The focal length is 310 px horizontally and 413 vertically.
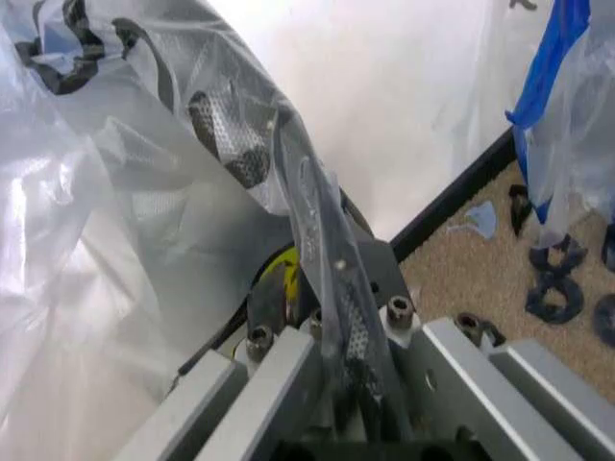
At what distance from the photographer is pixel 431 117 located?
43.8 cm

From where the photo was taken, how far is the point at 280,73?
1.197 ft

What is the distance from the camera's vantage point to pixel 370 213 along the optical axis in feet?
1.649

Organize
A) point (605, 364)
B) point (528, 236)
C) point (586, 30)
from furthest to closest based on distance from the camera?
point (528, 236) > point (605, 364) > point (586, 30)

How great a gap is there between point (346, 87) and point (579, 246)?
35.4 cm

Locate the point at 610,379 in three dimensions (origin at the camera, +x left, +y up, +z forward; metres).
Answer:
(-0.349, -0.126, 0.352)

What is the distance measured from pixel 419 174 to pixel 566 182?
0.179m

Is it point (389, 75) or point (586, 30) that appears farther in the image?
point (389, 75)

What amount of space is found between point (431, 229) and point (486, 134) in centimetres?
14.1

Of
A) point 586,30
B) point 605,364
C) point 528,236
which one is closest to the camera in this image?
point 586,30

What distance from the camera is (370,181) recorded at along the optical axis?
1.546 feet

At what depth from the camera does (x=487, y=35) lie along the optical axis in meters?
0.393

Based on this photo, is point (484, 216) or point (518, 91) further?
point (484, 216)

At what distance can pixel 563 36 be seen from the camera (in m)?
0.306

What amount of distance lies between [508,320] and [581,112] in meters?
0.215

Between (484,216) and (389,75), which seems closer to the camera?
(389,75)

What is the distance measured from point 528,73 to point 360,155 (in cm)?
20.6

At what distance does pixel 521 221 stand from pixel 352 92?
0.998ft

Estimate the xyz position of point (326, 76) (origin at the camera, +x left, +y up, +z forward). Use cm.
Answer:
(-2.7, 14.1, 37.8)

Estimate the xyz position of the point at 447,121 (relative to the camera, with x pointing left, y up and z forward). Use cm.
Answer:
(-20.7, 11.9, 44.8)

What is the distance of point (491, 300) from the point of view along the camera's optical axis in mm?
460

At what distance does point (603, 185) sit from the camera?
0.386 m

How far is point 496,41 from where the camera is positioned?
0.388m
